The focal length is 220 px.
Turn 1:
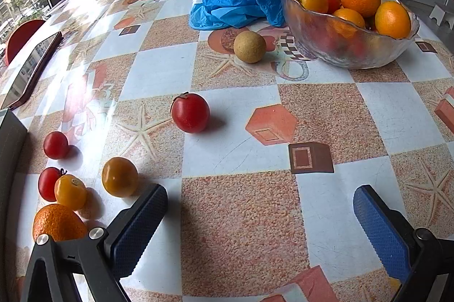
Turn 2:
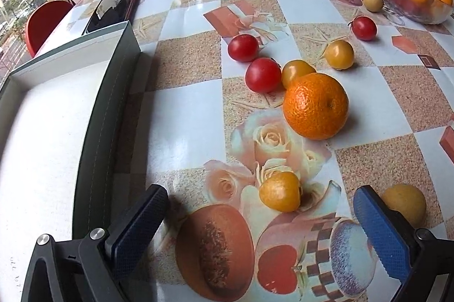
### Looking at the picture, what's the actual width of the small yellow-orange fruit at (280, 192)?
20 mm.

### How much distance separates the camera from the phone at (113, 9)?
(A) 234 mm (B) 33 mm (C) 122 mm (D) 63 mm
A

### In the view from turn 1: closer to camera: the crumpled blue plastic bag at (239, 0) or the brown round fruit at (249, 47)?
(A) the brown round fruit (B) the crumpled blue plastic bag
A

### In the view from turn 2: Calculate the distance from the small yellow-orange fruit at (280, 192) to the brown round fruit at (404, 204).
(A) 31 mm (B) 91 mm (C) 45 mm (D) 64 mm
D

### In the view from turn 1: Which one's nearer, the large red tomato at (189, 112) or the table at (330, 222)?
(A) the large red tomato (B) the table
B

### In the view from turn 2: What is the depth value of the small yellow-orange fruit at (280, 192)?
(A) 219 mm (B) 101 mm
B

